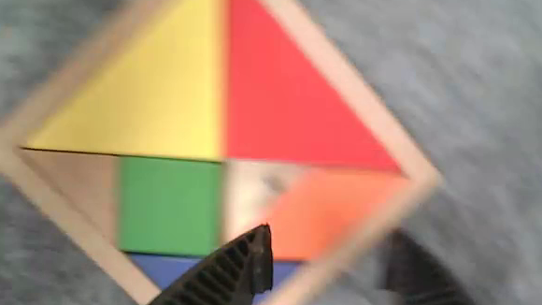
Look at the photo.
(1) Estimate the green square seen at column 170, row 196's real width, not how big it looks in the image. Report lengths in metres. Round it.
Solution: The span of the green square seen at column 170, row 196 from edge to edge is 0.04 m.
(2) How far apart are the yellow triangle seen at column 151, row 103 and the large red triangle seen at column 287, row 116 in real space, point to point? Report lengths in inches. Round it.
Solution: Going straight from the yellow triangle seen at column 151, row 103 to the large red triangle seen at column 287, row 116 covers 2 in.
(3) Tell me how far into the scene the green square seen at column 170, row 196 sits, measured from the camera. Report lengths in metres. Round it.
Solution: The distance from the camera to the green square seen at column 170, row 196 is 0.16 m.
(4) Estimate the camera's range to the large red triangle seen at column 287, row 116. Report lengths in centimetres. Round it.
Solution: The large red triangle seen at column 287, row 116 appears at a camera distance of 16 cm.
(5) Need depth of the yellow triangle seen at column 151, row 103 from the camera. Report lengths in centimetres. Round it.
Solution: Along the camera's viewing axis, the yellow triangle seen at column 151, row 103 is 15 cm out.
